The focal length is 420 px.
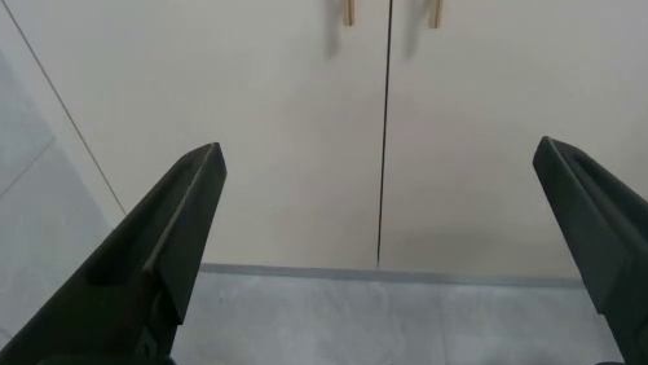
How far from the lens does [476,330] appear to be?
0.736 meters

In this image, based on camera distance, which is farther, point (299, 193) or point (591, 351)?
point (591, 351)

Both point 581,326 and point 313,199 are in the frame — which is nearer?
point 313,199

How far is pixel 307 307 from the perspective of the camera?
789 mm

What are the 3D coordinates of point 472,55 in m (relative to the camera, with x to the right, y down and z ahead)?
(0.158, -0.136, 0.429)

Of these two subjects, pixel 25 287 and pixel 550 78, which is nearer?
pixel 550 78

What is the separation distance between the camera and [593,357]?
27.35 inches

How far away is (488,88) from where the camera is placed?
45.5cm

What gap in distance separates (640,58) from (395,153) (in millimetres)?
288

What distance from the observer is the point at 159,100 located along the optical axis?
0.512m

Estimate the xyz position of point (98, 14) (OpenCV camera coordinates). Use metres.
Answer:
(-0.235, -0.176, 0.443)

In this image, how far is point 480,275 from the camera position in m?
0.706

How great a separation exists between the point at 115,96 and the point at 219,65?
14.5cm

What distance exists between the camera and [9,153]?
51.1 centimetres

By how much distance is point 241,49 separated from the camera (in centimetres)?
45.4

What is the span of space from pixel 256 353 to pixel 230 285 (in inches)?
5.86

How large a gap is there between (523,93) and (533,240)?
279mm

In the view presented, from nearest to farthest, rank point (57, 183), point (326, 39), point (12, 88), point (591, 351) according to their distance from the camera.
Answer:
point (326, 39) < point (12, 88) < point (57, 183) < point (591, 351)

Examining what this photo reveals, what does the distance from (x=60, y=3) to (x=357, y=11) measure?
30.8 centimetres

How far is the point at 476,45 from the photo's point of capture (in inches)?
16.57

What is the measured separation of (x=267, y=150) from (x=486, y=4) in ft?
1.025

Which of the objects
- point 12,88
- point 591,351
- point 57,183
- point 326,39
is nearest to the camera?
point 326,39

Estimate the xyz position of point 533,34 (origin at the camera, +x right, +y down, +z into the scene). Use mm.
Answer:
(214, -151, 406)
